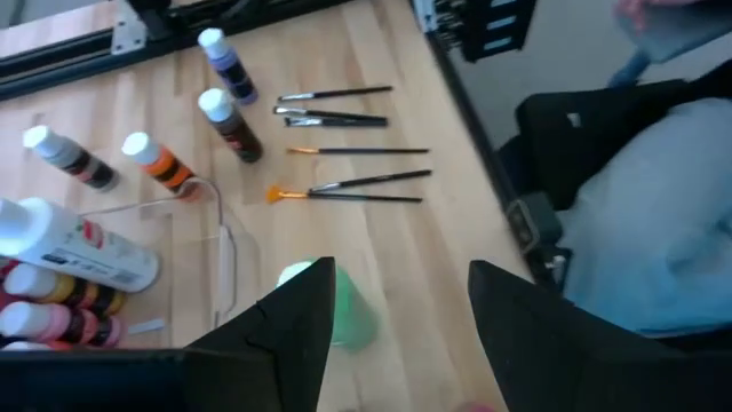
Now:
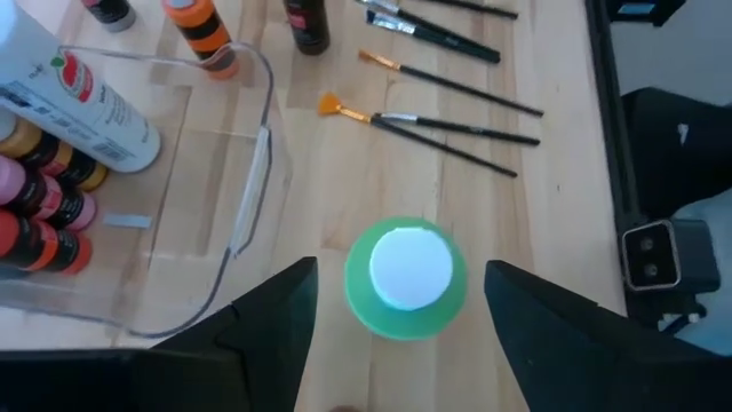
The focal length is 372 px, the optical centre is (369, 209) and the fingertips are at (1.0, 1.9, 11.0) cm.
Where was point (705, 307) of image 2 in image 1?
[568, 249]
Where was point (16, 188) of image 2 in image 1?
[65, 324]
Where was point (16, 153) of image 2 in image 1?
[61, 299]
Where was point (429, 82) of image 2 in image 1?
[342, 154]
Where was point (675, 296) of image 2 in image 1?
[544, 248]
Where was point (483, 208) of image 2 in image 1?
[404, 232]
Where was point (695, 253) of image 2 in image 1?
[542, 213]
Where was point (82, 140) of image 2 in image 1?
[103, 275]
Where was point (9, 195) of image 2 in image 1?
[61, 330]
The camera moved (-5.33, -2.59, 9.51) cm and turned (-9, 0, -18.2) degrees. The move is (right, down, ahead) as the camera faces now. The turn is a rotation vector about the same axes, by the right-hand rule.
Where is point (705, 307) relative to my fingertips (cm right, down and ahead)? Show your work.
Same point in image 1: (568, 249)
Lens distortion: small
Corrected for the turn = (568, 249) rotated by (9, 0, 18.2) degrees = (552, 250)
Disparity in x = 552 - 705 = -153 px
Pixels from centre = 552 - 369 = 183 px
Depth = (focal length * move right - pixels from centre * move ahead) / disparity = (372 * (-5.33) - 183 * 9.51) / (-153) = (-1982.76 - 1740.33) / (-153) = -3723.09 / (-153) = 24.3 cm
Right of the camera ~ 22.3 cm
Down from the camera ~ 6.5 cm
Offset = (right, down, depth) - fingertips = (22.3, 6.5, 24.3) - (1.0, 1.9, 11.0) = (21.3, 4.6, 13.3) cm
Between the fingers? no
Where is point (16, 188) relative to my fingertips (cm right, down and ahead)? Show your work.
Same point in image 1: (65, 324)
Lens distortion: small
Corrected for the turn = (65, 324) rotated by (9, 0, 18.2) degrees = (58, 166)
Disparity in x = 58 - 16 = 42 px
Pixels from centre = 58 - 369 = -311 px
Depth = (focal length * move right - pixels from centre * move ahead) / disparity = (372 * (-5.33) - (-311) * 9.51) / 42 = (-1982.76 - (-2957.61)) / 42 = 974.85 / 42 = 23.2 cm
Right of the camera ~ -22.3 cm
Down from the camera ~ -1.3 cm
Offset = (right, down, depth) - fingertips = (-22.3, -1.3, 23.2) - (1.0, 1.9, 11.0) = (-23.3, -3.2, 12.2) cm
Between the fingers? no
